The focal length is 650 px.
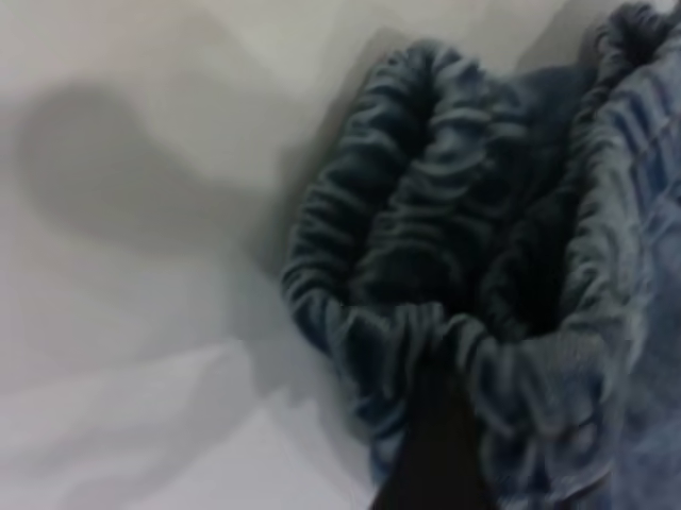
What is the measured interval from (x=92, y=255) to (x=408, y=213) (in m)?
0.056

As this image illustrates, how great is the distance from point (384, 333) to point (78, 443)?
5.3cm

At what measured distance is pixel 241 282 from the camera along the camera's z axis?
0.391 ft

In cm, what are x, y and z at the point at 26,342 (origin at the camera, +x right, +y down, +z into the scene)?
(-4.7, 1.2, 9.6)

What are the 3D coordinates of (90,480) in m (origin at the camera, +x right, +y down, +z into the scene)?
(-0.043, 0.037, 0.110)

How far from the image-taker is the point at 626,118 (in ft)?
0.450

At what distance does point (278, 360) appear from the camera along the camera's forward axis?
0.431ft

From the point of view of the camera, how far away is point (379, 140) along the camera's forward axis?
0.117m

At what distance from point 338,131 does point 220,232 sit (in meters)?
0.031

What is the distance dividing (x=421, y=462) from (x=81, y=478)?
5.8 centimetres

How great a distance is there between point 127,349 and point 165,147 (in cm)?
3.4

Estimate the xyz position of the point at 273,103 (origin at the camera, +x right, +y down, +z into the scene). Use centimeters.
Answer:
(-1.3, -2.8, 11.3)

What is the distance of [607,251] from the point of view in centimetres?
12.1

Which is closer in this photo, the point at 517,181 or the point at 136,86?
the point at 136,86

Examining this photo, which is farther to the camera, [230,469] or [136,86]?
[230,469]

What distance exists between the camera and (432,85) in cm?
12.2

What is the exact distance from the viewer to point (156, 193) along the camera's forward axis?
4.06 inches

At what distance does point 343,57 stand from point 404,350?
5.5 centimetres

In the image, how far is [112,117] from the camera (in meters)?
0.095

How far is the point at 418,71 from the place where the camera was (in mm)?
120
